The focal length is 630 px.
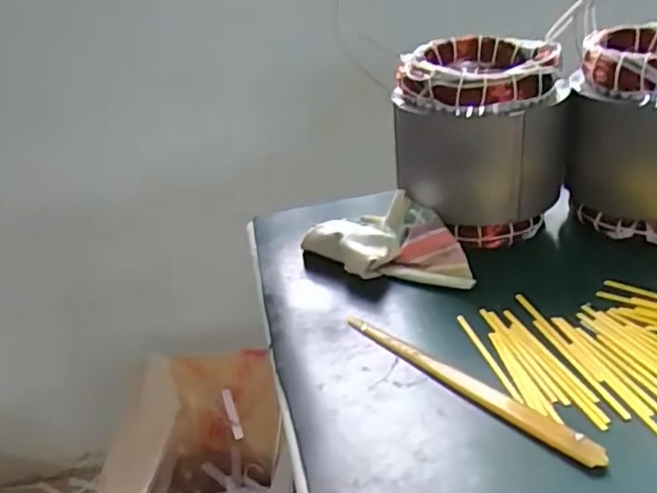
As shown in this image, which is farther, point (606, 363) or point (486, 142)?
point (486, 142)

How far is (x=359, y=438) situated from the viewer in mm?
405

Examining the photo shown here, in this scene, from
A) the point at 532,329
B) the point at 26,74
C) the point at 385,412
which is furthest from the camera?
the point at 26,74

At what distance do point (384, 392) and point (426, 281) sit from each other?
0.133 m

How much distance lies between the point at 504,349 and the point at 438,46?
31.9cm

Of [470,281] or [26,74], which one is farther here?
[26,74]

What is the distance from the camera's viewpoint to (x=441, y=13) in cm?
115.2

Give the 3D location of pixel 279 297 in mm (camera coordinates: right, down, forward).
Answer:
(-44, 45, 554)

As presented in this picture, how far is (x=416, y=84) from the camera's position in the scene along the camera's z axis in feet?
1.806

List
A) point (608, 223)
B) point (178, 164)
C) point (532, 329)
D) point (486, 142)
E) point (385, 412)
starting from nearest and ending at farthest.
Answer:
1. point (385, 412)
2. point (532, 329)
3. point (486, 142)
4. point (608, 223)
5. point (178, 164)

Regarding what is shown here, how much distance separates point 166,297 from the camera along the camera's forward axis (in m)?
1.099

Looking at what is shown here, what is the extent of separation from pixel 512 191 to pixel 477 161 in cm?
4.2

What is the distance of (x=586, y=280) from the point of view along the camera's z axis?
20.55 inches

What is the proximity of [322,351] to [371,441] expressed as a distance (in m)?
0.096

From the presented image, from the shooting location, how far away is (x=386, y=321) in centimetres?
50.6

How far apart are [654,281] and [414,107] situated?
24.8 centimetres

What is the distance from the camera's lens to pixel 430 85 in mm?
530

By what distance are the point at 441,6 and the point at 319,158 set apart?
0.497 metres

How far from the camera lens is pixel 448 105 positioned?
533 mm

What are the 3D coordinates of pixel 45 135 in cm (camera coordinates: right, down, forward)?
(-68.2, -26.7, 151.1)

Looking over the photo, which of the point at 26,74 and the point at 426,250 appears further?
the point at 26,74

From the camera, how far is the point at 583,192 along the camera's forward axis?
22.54 inches

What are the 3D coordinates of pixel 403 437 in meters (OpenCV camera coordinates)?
(0.049, 0.123, 0.403)
